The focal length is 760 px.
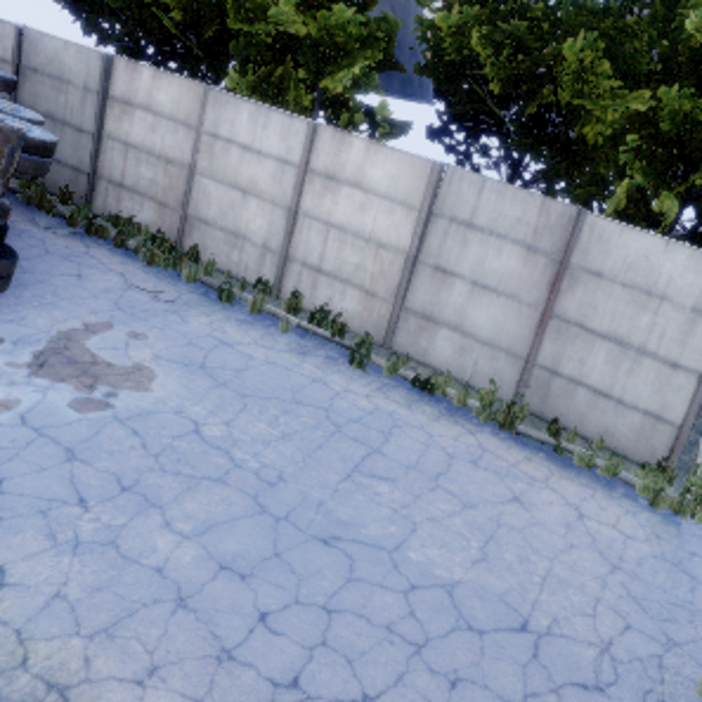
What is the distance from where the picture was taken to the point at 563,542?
1003 centimetres

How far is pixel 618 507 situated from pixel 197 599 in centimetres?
649

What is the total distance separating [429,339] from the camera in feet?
46.8

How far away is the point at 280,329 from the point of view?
46.4ft

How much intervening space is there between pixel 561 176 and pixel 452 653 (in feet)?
36.6

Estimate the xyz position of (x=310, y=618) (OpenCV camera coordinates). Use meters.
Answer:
(-0.36, 2.59, 7.77)

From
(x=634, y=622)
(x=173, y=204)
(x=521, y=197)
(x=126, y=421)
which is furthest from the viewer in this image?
(x=173, y=204)

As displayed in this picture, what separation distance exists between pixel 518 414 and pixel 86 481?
22.7 feet

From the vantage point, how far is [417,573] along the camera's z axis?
8.77 metres

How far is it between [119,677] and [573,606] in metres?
4.98

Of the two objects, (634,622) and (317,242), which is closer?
(634,622)

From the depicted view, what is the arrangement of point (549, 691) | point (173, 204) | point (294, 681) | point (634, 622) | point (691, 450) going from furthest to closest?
point (173, 204) → point (691, 450) → point (634, 622) → point (549, 691) → point (294, 681)

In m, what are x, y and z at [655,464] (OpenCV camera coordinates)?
(4.97, 1.80, 12.18)

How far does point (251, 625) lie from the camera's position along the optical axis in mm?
7517

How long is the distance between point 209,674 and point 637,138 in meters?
11.9

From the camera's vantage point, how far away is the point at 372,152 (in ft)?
45.9

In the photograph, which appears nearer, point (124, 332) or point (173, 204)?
point (124, 332)

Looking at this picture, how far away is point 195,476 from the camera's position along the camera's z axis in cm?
948

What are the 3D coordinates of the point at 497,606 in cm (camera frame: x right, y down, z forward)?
(165, 278, 857)

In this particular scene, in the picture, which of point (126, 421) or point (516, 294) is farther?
point (516, 294)

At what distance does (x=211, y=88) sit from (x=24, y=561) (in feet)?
35.7

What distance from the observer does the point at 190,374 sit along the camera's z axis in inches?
467

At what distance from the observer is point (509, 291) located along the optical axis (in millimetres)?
13343
